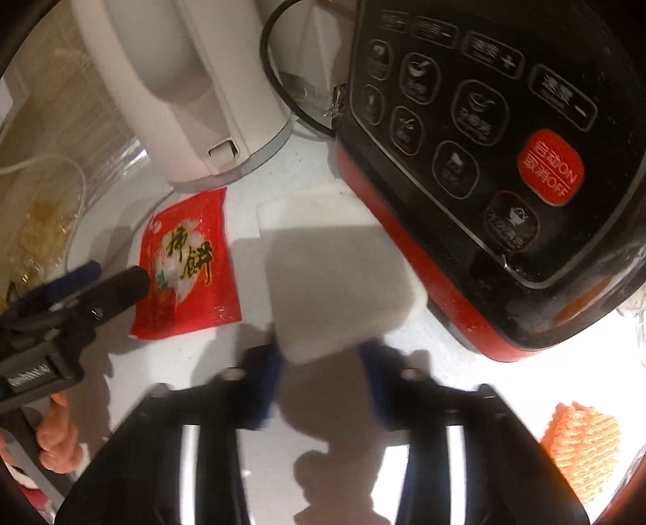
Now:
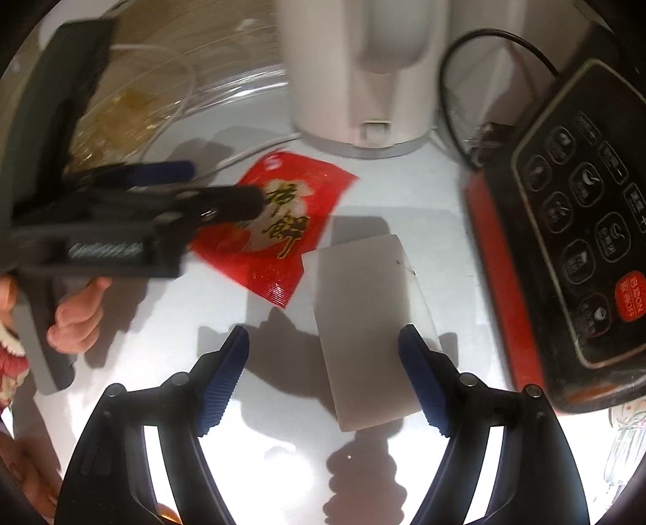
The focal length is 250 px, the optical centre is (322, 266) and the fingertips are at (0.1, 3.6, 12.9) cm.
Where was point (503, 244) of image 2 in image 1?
[377, 197]
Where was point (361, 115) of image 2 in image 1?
[203, 145]
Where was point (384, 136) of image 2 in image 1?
[232, 153]
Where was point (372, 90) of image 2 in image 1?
[200, 117]
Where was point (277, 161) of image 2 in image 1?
[157, 222]
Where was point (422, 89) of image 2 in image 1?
[252, 90]
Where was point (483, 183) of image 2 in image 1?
[339, 145]
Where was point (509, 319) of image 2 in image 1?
[419, 269]
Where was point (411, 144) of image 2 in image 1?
[270, 147]
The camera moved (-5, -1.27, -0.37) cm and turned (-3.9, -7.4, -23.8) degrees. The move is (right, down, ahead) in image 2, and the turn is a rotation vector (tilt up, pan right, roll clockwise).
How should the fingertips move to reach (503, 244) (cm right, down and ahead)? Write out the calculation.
Same point in image 1: (377, 197)
Lens distortion: too large to triangulate
Estimated depth ≈ 11.8 cm
Right of the camera ≈ 10.6 cm
Down from the camera ≈ -1.3 cm
From the fingertips = (right, down, depth) − fingertips = (10.6, -1.3, 11.8) − (0.1, 3.6, 12.9) = (10.5, -4.9, -1.1) cm
If I closed now, would that point be between the fingertips? no
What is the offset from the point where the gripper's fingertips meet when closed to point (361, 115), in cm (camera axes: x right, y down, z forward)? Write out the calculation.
Same point in image 1: (203, 145)
Lens distortion: too large to triangulate
Estimated depth ≈ 15.4 cm
Right of the camera ≈ 2.8 cm
Down from the camera ≈ -10.8 cm
From the fingertips = (right, down, depth) − fingertips = (2.8, -10.8, 15.4) − (0.1, 3.6, 12.9) = (2.7, -14.4, 2.5) cm
If I closed now, would that point be between the fingertips? no
